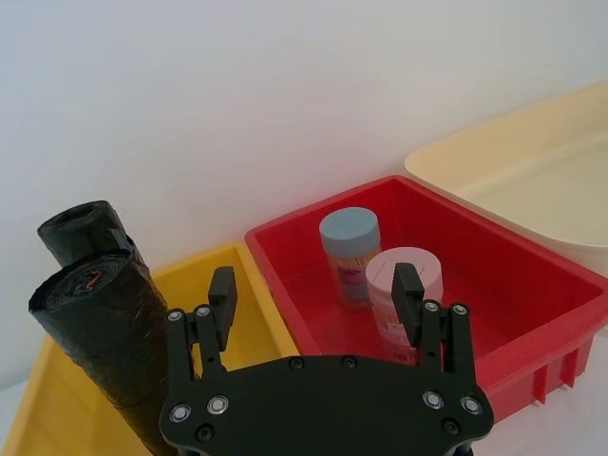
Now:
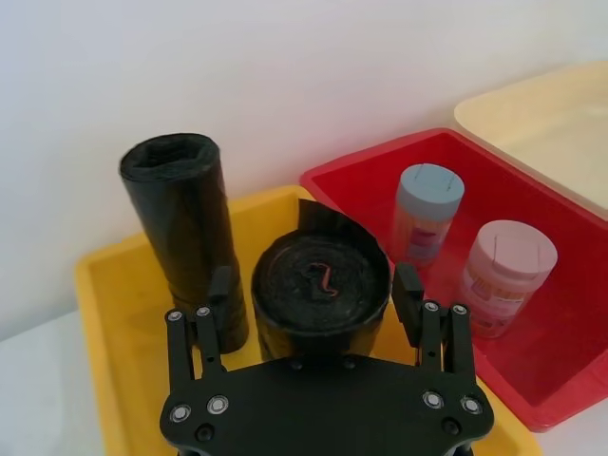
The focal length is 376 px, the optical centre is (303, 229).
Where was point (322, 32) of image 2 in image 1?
[246, 114]
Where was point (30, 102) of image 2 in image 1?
[15, 197]
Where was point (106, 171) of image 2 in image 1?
hidden
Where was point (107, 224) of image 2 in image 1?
hidden
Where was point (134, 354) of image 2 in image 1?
[95, 395]
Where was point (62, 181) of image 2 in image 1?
[44, 252]
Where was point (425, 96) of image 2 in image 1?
[382, 150]
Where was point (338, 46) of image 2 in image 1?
[266, 122]
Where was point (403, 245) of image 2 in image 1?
[339, 287]
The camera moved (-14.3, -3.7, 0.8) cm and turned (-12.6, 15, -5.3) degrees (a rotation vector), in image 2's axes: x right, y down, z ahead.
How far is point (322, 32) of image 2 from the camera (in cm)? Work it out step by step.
In image 1: (246, 114)
Lens distortion: small
With the camera's turn undone = (246, 114) rotated by (12.6, -15, 5.3) degrees = (144, -10)
Shift in x = 144 - 322 = -178 px
Pixels from centre = 144 - 303 = -159 px
Depth = (focal length * move right - pixels from centre * move ahead) / shift = (376 * (-14.3) - (-159) * 0.8) / (-178) = (-5376.8 - (-127.2)) / (-178) = -5249.6 / (-178) = 29.5 cm
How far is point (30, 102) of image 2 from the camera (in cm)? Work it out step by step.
In image 1: (15, 197)
Lens distortion: small
With the camera's turn undone = (15, 197) rotated by (12.6, -15, 5.3) degrees = (-205, 42)
Shift in x = -205 - 30 = -235 px
Pixels from centre = -205 - 303 = -508 px
Depth = (focal length * move right - pixels from centre * move ahead) / shift = (376 * (-14.3) - (-508) * 0.8) / (-235) = (-5376.8 - (-406.4)) / (-235) = -4970.4 / (-235) = 21.2 cm
